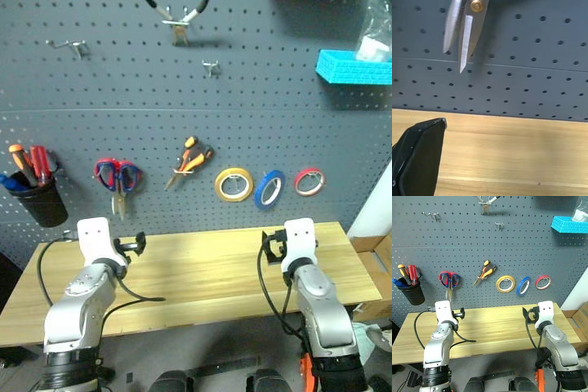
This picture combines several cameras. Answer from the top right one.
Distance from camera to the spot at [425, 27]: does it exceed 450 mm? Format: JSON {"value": false}
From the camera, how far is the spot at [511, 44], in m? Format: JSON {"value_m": 0.223}
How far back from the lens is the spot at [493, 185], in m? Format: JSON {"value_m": 0.246}
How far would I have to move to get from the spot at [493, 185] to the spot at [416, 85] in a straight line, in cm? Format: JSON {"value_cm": 15.6}
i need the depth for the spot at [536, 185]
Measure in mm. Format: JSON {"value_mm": 245}
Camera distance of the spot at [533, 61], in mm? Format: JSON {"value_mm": 236}
